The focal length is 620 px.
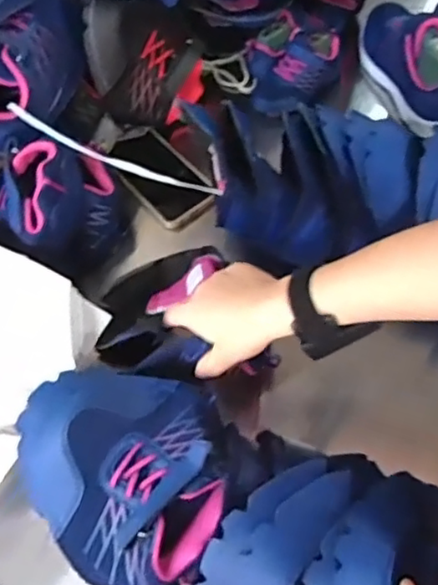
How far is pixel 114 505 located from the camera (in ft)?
1.688

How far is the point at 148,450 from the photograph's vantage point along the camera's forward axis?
20.53 inches

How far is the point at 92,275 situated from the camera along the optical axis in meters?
0.732

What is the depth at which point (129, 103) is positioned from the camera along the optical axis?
2.551ft

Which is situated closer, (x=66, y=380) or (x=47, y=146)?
(x=66, y=380)

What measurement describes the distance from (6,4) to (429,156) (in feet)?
1.560

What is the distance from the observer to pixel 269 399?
28.73 inches

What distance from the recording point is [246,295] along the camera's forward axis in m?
0.511

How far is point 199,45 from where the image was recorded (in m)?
0.795

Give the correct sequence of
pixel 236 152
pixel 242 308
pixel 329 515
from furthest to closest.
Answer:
pixel 236 152 → pixel 242 308 → pixel 329 515

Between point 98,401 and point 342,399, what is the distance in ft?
0.989

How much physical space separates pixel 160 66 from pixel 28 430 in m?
0.474

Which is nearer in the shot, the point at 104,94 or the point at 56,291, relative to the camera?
the point at 56,291

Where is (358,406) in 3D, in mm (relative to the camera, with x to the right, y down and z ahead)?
(160, 128, 708)

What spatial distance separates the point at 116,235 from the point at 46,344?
197 millimetres

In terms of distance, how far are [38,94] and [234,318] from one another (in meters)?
0.360

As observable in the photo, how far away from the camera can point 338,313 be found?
0.468m

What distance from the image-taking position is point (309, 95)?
31.56 inches

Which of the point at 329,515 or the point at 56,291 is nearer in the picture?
the point at 329,515

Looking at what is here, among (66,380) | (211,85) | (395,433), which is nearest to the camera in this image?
(66,380)

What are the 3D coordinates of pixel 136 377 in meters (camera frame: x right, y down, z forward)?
(-0.071, 0.073, 0.553)

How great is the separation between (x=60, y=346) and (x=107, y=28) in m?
0.370

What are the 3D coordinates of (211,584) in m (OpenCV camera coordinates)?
(-0.004, 0.198, 0.442)
